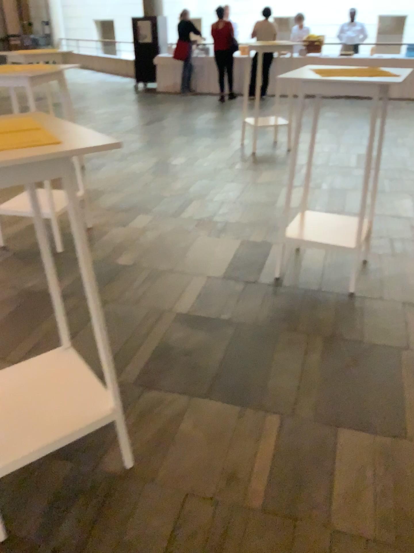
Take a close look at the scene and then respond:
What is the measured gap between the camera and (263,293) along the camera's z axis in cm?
280

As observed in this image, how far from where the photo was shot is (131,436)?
1.85m

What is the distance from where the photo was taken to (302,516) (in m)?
1.54

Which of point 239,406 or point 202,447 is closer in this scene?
point 202,447

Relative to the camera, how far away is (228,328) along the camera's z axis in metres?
2.50

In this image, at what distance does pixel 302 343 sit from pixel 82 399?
118cm

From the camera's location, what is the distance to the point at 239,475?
1.69 meters

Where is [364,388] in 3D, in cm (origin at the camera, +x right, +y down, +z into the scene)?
(70, 51, 208)

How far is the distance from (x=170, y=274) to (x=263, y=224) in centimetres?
104

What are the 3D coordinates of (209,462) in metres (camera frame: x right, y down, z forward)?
(0.00, 0.70, 1.74)

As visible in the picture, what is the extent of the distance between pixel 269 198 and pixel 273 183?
437 mm

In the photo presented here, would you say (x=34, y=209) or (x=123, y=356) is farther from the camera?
(x=123, y=356)

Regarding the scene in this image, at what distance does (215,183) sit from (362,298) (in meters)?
2.33

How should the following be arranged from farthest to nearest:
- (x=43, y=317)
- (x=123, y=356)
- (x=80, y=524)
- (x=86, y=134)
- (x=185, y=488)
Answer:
(x=43, y=317)
(x=123, y=356)
(x=185, y=488)
(x=80, y=524)
(x=86, y=134)

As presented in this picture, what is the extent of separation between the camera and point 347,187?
4.35 metres

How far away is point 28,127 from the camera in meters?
1.36

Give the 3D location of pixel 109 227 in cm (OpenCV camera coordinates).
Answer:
(-78, -38, 370)

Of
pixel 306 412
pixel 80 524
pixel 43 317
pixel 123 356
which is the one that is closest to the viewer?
pixel 80 524

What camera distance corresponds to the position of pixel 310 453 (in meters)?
1.77

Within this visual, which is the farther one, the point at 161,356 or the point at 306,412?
the point at 161,356

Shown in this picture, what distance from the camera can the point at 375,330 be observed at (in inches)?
96.6

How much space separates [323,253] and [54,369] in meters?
2.10

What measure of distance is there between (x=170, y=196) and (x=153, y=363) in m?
2.38
